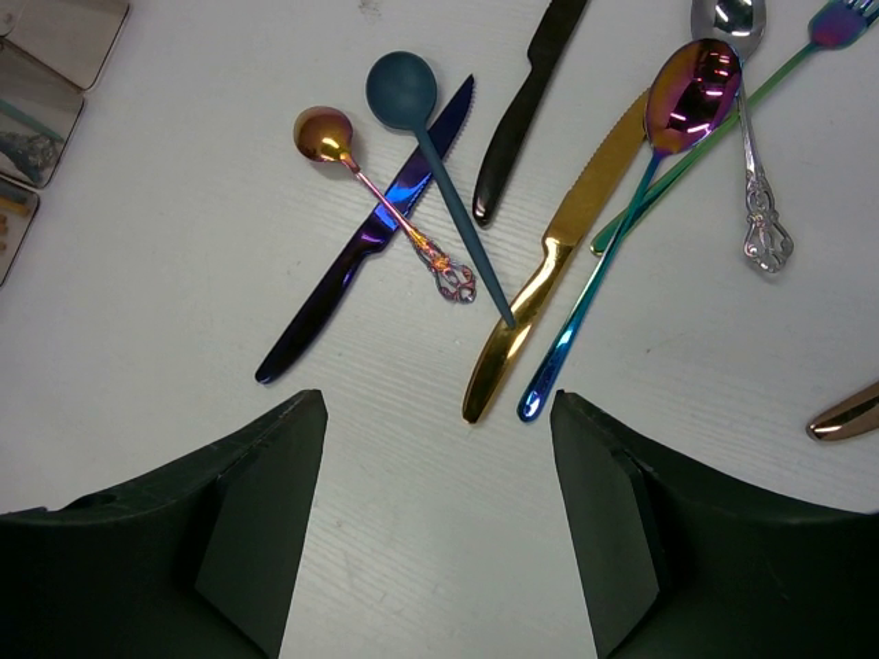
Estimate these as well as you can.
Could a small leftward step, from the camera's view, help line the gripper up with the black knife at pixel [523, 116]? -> No
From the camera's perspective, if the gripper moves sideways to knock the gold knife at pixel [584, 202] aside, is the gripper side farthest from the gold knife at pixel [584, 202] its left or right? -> Left
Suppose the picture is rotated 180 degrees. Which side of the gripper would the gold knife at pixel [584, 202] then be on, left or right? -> Left
